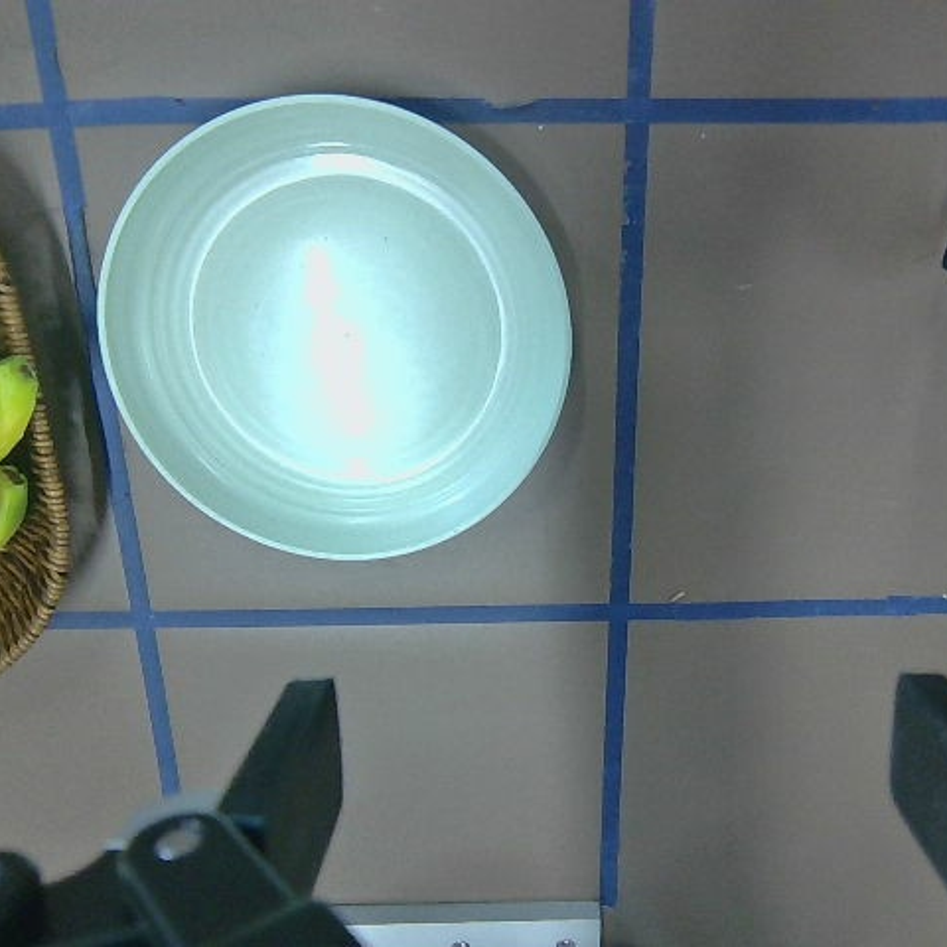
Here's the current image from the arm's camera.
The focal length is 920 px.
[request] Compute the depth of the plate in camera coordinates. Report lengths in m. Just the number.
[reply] 0.404
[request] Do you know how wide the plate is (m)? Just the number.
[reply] 0.196
